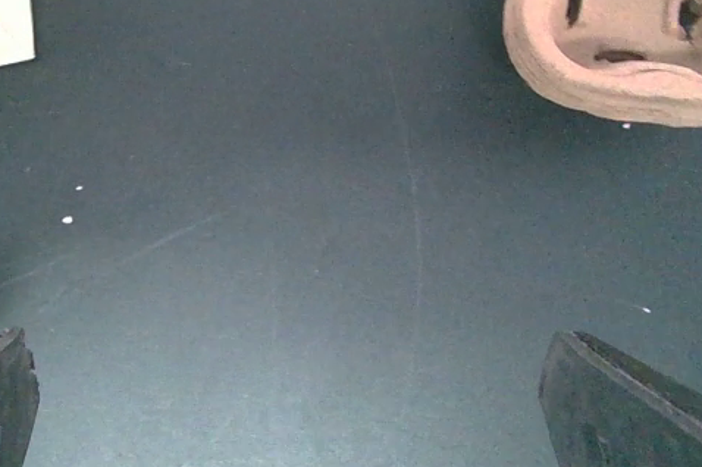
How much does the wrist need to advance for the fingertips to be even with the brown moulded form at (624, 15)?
18.3 centimeters

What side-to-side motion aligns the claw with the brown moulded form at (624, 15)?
right: 14.8 centimeters

